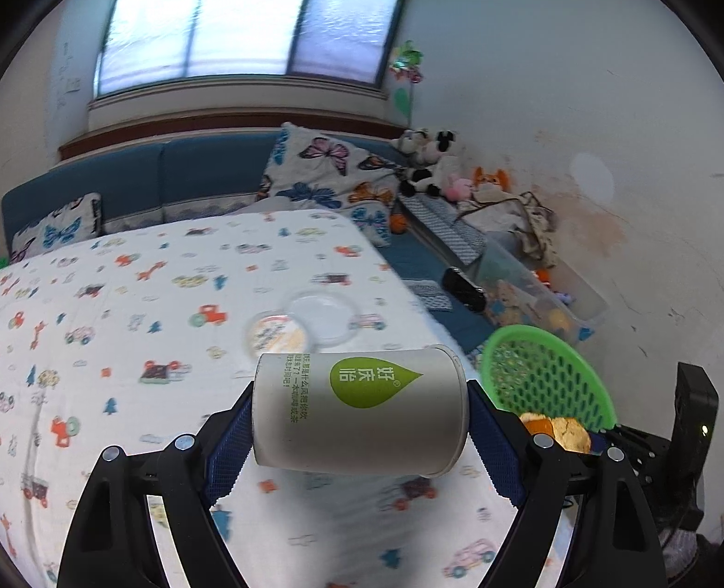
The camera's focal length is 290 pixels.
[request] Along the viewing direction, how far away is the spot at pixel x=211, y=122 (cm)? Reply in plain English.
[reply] The camera is separated from the spot at pixel x=211, y=122 by 107.0 cm.
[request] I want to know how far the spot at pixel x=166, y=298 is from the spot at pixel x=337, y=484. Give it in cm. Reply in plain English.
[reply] The real-world distance between the spot at pixel x=166, y=298 and the spot at pixel x=337, y=484 is approximately 29.0 cm.
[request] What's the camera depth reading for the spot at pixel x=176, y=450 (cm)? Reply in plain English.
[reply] The depth of the spot at pixel x=176, y=450 is 6.0 cm.
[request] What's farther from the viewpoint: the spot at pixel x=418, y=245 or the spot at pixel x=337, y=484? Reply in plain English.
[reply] Between the spot at pixel x=418, y=245 and the spot at pixel x=337, y=484, the more distant from the lens is the spot at pixel x=418, y=245.
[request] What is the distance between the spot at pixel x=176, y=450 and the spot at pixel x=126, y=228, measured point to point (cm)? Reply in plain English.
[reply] A string stretched from the spot at pixel x=176, y=450 to the spot at pixel x=126, y=228 would measure 131.5 cm.
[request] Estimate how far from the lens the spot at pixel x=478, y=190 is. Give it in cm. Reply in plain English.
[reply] The camera is separated from the spot at pixel x=478, y=190 by 104.1 cm.
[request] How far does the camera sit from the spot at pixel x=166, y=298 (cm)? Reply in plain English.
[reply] From where the picture was taken, the spot at pixel x=166, y=298 is about 29.9 cm away.
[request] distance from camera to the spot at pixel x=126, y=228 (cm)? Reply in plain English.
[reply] The spot at pixel x=126, y=228 appears at a camera distance of 89.8 cm.
